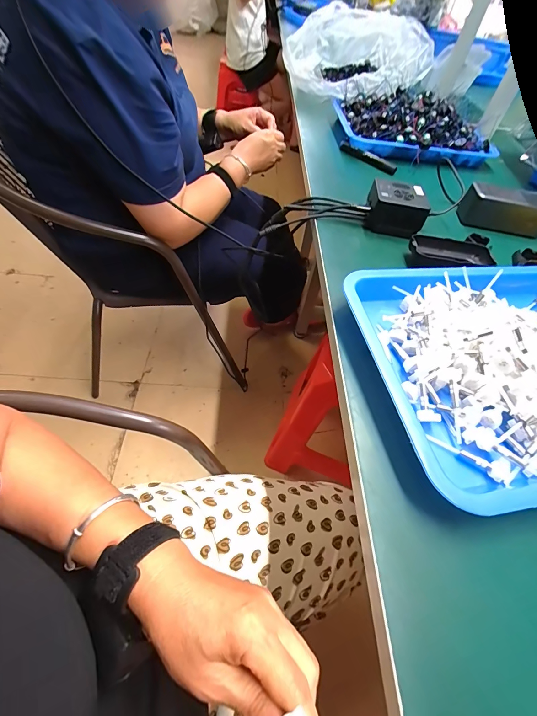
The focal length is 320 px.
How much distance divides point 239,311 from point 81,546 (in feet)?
3.699

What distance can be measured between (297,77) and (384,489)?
3.559 feet

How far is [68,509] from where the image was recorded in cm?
25.0

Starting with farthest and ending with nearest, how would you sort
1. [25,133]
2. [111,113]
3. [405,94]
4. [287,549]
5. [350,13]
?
[350,13] > [405,94] > [25,133] > [111,113] > [287,549]

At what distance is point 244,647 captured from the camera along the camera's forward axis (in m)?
0.192

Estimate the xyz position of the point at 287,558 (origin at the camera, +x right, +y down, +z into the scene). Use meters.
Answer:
(0.024, 0.260, 0.416)

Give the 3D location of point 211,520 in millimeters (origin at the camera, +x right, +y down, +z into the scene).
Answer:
(-73, 207, 411)

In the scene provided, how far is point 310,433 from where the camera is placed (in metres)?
0.815

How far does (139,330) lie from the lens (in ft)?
4.307

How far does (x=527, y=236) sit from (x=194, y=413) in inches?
37.63

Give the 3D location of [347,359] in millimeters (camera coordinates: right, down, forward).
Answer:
(81, 2, 327)

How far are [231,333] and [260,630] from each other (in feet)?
3.942

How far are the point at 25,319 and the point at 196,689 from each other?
1602mm

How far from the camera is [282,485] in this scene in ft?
1.606

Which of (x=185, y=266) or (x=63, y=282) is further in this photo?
(x=63, y=282)

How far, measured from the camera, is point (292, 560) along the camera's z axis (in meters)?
0.418

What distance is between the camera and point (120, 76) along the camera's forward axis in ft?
1.538

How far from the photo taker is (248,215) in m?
1.063

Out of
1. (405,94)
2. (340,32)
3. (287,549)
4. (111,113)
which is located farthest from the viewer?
(340,32)

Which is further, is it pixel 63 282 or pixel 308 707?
pixel 63 282

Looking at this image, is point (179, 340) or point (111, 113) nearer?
point (111, 113)

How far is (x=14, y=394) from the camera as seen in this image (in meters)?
0.357

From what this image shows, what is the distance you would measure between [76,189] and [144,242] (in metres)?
0.146
